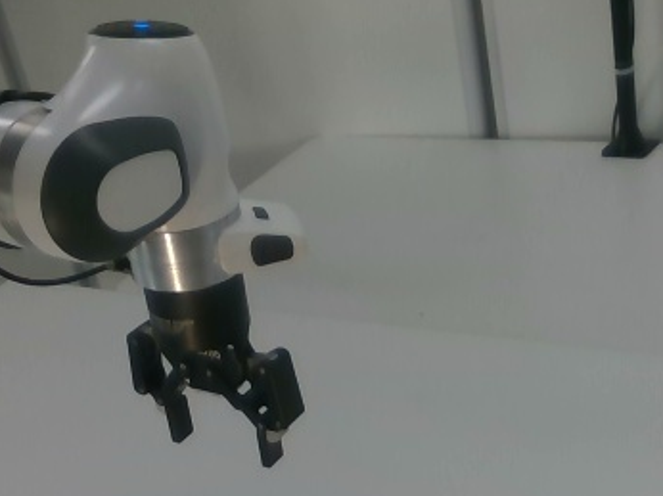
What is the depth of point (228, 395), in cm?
89.9
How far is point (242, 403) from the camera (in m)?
0.90
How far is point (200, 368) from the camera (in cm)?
90.8
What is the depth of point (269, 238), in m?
0.84
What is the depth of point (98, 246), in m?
0.73
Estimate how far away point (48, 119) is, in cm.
72.2
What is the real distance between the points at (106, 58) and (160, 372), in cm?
29.8
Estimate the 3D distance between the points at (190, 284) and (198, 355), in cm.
8.6
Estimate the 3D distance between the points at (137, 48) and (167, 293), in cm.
18.6
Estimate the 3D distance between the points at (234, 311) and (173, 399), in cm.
12.7
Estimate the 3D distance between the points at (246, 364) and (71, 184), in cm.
22.6
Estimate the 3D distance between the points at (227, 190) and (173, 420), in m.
0.22
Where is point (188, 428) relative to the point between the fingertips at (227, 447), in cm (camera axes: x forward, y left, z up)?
2.1, 3.5, 1.5
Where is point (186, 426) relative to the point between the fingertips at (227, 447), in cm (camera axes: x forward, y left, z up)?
1.8, 3.6, 1.7
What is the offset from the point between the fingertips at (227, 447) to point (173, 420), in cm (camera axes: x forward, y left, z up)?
0.1, 4.4, 2.2
